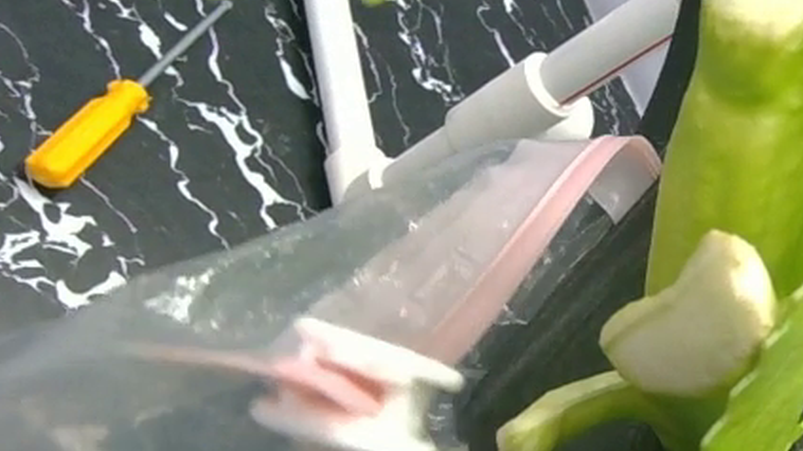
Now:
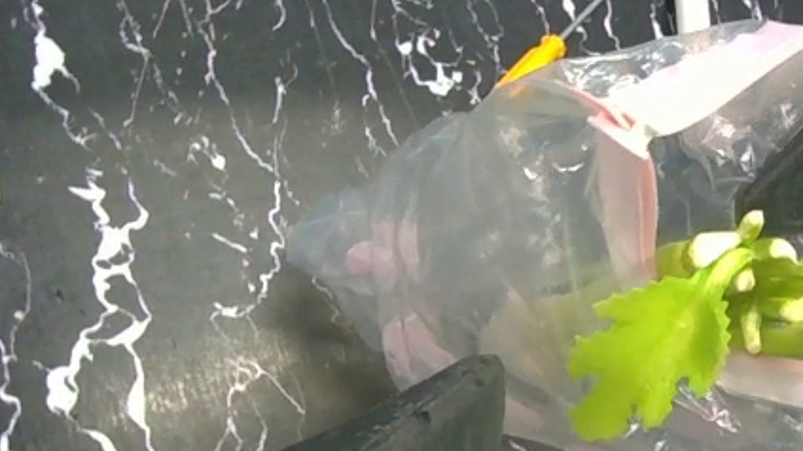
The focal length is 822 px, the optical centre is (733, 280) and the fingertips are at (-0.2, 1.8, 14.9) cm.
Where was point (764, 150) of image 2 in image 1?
[499, 325]
